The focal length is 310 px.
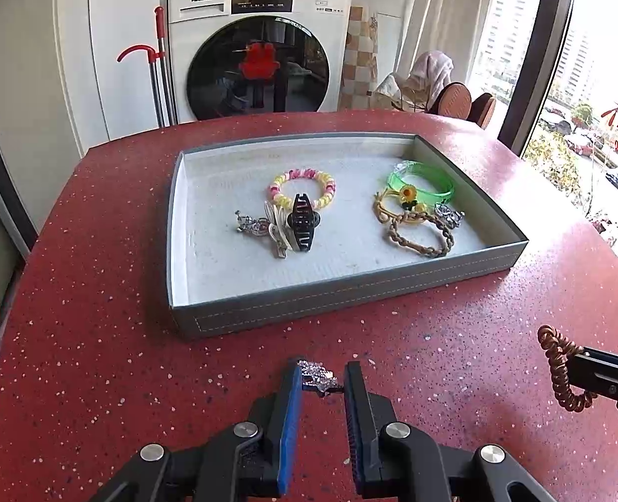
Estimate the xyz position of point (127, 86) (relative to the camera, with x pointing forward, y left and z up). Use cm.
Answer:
(80.0, 61.1, 57.7)

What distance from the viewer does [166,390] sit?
15.7 cm

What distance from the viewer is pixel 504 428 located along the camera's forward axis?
5.63 inches

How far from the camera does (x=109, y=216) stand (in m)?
0.276

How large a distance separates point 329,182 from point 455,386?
0.213 metres

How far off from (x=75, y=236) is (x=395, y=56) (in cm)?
134.6

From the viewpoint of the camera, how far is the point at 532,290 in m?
0.232

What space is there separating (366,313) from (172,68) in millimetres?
1016

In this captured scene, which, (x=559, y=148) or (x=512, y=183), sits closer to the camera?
(x=512, y=183)

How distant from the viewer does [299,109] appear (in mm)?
1068

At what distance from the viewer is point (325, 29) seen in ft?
2.873

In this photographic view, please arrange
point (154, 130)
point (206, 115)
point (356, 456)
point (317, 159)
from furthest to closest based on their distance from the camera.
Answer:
point (206, 115)
point (154, 130)
point (317, 159)
point (356, 456)

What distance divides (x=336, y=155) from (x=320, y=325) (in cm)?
22.8

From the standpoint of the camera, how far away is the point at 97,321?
18.8 cm

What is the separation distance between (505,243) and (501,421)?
17.0cm

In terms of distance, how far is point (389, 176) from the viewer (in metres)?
0.317

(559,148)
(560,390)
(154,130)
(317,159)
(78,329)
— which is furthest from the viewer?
(559,148)

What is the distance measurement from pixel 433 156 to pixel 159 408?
1.217 ft

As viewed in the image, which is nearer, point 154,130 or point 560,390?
point 560,390

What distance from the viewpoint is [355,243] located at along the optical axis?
25.0 centimetres

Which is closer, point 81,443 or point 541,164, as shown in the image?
point 81,443

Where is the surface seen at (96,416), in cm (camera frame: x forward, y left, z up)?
(13.8, 13.6, -9.7)

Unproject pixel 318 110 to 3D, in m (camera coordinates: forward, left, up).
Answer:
(1.102, -0.030, 0.545)
